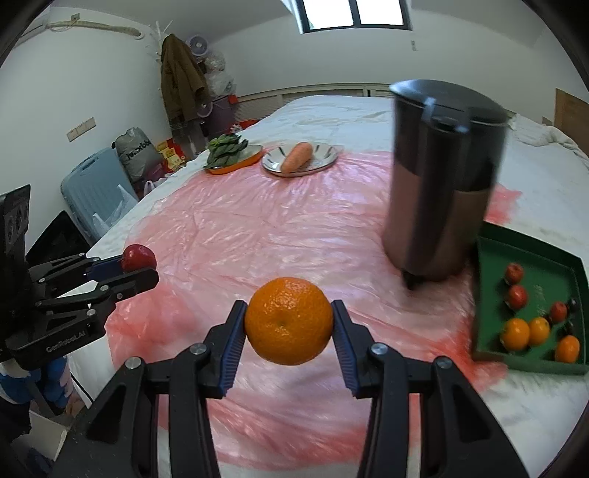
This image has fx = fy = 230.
Is point [283, 61] nearer to the camera than point [377, 193], or the other way round?
Point [377, 193].
How far from the camera would you say point [341, 279] is, in millimetres? No need to be exact.
269 millimetres.
Any idea how far point [124, 128] is from point [221, 220], in millimetres? No need to be exact.
1632 millimetres.
What's the z-distance of point [221, 220] from the camera, in millimetres? No need to be exact.
410 millimetres.
Can you tell how far point [115, 211] is from the camera, in millimetres? No need to be exact.
1144 millimetres.
